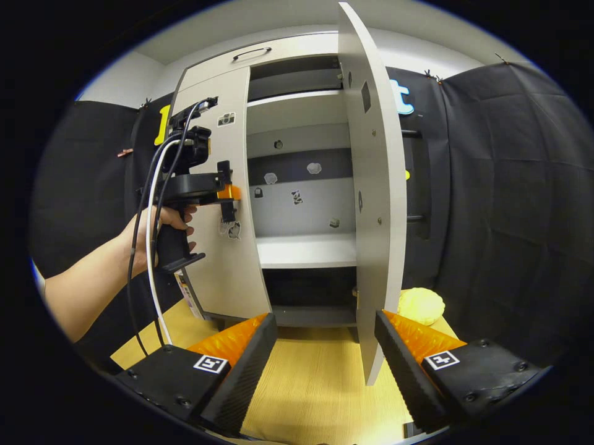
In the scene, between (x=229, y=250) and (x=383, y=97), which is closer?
(x=383, y=97)

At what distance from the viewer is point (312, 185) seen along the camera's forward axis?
0.60 meters

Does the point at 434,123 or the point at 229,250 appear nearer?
the point at 229,250

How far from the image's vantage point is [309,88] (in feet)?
1.73

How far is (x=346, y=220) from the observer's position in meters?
0.60

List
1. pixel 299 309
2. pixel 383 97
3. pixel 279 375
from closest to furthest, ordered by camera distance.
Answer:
pixel 383 97 < pixel 279 375 < pixel 299 309

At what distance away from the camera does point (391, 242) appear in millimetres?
132

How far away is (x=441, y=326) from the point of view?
1.254 feet

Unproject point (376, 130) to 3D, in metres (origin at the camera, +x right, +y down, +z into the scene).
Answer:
(0.063, -0.087, 0.138)

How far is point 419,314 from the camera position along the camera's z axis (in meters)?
0.40

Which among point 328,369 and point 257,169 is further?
point 257,169

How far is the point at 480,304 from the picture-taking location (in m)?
0.55

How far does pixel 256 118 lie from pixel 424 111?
736 mm

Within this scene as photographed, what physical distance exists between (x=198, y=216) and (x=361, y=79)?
0.40 metres

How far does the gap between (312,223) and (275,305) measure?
30.6 cm

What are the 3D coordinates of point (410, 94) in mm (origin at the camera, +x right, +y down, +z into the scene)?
(497, -695, 623)

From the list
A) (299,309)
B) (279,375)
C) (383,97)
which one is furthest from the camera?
(299,309)

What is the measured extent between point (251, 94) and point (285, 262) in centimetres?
62.6

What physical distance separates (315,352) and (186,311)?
540 millimetres

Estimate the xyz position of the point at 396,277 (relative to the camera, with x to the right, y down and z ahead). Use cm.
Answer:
(7.8, 5.0, 13.7)

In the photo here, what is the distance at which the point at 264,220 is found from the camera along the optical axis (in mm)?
651

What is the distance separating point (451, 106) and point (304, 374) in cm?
128.2

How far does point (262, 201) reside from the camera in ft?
2.09
